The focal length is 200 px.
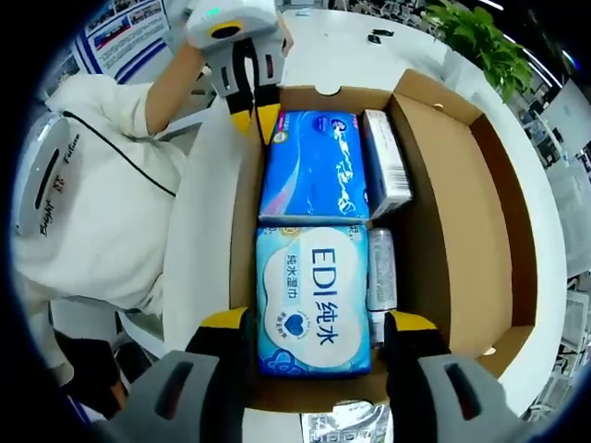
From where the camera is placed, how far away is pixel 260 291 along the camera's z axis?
13.9 cm

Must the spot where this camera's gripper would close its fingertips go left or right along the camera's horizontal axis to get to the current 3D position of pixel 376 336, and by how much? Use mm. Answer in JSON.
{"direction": "right", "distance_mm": 50}

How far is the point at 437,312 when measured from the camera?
11.8 cm

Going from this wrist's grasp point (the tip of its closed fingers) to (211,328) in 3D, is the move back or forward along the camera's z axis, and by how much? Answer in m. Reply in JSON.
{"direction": "back", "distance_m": 0.054}

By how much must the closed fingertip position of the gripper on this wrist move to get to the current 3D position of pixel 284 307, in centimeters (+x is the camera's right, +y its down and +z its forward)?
(-3.0, 0.3, 0.2)

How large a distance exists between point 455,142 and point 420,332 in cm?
21.7

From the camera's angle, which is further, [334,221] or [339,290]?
[334,221]

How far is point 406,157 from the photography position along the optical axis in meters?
0.166

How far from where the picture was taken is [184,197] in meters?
0.222

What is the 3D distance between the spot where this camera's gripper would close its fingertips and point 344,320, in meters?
0.019

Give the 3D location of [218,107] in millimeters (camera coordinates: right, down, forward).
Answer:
(-171, -219, 280)

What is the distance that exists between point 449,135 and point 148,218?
1.369 feet

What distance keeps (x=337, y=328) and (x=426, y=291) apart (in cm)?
8.1

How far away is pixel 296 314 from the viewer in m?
0.129

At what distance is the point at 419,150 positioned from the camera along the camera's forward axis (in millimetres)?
145

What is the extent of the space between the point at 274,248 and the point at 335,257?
0.048 metres

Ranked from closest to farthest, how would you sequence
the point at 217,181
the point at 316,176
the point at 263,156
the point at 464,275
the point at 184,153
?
the point at 464,275 < the point at 316,176 < the point at 263,156 < the point at 217,181 < the point at 184,153

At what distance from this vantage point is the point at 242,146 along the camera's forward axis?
24.9 cm

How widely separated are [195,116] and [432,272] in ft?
1.906

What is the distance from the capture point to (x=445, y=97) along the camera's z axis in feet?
0.534

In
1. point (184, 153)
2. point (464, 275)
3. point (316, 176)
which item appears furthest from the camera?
point (184, 153)

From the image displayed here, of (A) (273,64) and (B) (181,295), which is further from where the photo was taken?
(B) (181,295)

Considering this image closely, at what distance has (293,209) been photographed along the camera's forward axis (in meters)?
0.159

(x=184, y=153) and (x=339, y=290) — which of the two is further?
(x=184, y=153)

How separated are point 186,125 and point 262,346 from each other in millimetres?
523

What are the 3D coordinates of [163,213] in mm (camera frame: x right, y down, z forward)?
(-217, -18, 226)

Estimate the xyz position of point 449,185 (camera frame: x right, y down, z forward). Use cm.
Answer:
(12.4, -3.6, 14.0)
